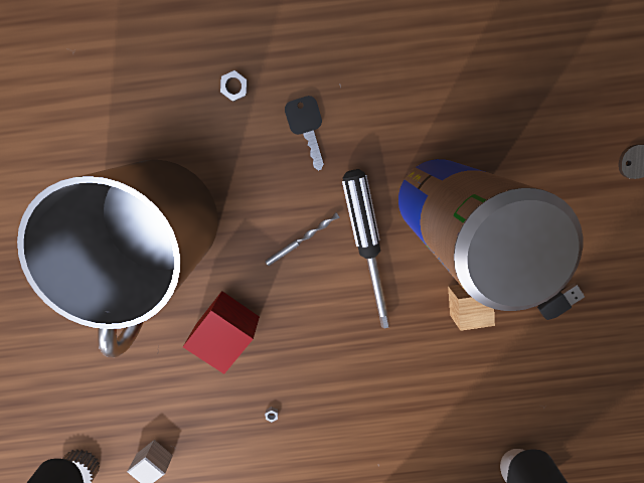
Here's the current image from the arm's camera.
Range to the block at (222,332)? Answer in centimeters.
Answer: 29.1
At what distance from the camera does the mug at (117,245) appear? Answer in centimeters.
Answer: 30.5
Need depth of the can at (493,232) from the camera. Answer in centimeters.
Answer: 17.1
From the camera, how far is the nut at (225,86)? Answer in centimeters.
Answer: 27.4
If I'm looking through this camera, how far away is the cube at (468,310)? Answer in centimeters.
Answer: 30.0
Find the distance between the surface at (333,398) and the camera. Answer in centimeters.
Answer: 34.7
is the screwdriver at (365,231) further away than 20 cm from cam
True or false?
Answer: True.
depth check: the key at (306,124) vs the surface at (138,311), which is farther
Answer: key at (306,124)
